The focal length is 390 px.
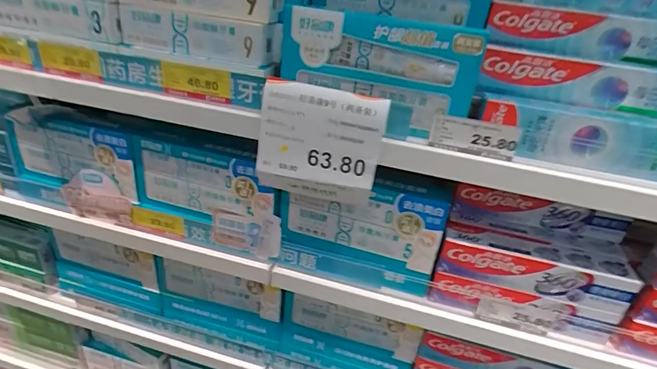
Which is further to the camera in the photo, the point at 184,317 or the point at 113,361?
the point at 113,361

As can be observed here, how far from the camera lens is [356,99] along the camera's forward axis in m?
0.419

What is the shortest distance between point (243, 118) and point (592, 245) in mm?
487

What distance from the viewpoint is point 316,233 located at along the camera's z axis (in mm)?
553

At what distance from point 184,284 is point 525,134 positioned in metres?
0.572

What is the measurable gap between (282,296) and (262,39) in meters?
0.391

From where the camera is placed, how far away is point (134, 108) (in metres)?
0.499

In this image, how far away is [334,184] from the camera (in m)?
0.460

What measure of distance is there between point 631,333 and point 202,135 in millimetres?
608

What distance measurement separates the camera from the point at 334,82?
45.3 cm

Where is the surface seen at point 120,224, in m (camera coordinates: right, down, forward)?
(-0.328, 0.064, 0.613)

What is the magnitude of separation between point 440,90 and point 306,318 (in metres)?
0.417

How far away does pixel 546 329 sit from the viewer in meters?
0.506

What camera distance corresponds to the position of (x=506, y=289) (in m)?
0.502

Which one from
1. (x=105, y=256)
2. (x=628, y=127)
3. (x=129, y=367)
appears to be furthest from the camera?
(x=129, y=367)

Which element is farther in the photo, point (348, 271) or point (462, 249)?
point (348, 271)

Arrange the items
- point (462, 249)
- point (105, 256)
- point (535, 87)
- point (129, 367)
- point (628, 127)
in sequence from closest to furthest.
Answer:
point (628, 127)
point (535, 87)
point (462, 249)
point (105, 256)
point (129, 367)

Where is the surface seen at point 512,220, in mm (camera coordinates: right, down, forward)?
(255, 50, 540)

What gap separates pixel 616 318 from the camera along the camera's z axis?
482 mm

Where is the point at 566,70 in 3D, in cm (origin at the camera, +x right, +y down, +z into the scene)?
(26.2, -12.6, 42.9)

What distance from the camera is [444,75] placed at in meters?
0.413

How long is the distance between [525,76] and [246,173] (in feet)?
1.190

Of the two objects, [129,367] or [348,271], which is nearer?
[348,271]
